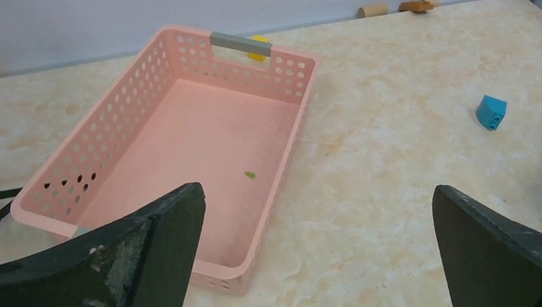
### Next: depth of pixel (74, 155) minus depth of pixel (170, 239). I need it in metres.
0.297 m.

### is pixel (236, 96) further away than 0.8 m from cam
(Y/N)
N.

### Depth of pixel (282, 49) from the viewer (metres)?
0.500 m.

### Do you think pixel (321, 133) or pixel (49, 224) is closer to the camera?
Pixel (49, 224).

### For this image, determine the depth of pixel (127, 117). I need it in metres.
0.489 m.

